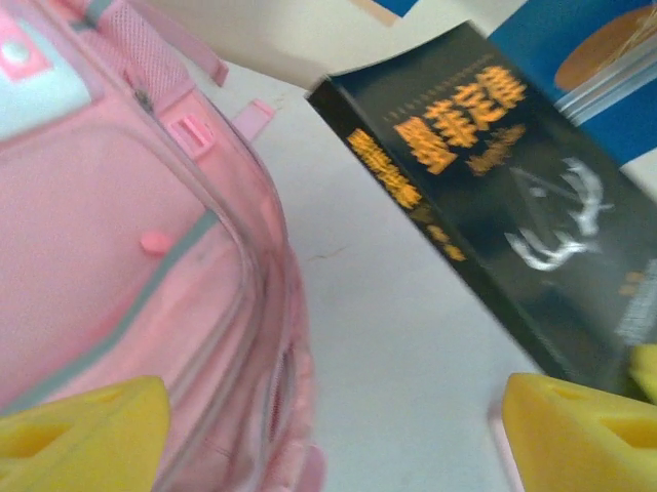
Dragging the backpack at column 149, row 263 to the right in the image: away from the centre or toward the centre?
=> toward the centre
Sideways bump of the book at column 511, row 192 with the gripper: trailing edge is left or right, camera view?
=> left
Rotate the picture 90 degrees clockwise: which edge, bottom or top, is the backpack at column 149, row 263 now closer to?
=> top
Suppose the pink strap at column 169, row 30 stays put and the book at column 511, row 192 is blown toward it. Would the book at column 511, row 192 drift to the right in the photo?
=> no
